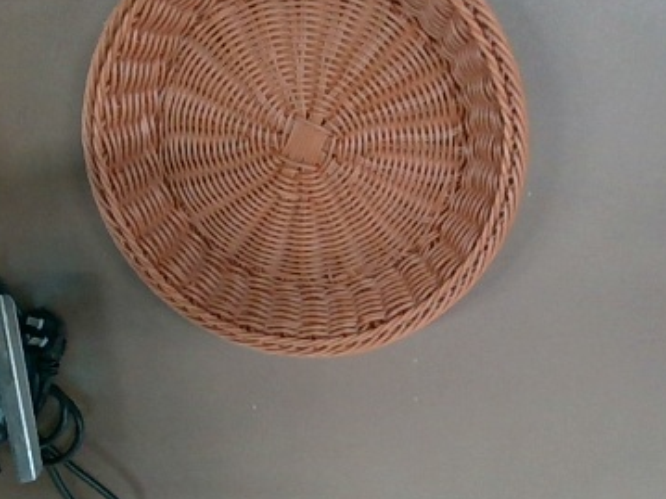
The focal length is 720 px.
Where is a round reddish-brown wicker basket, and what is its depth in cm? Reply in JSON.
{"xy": [305, 104], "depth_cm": 50.0}
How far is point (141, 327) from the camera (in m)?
0.59
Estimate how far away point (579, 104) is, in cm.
50.0
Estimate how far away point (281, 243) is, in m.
0.54
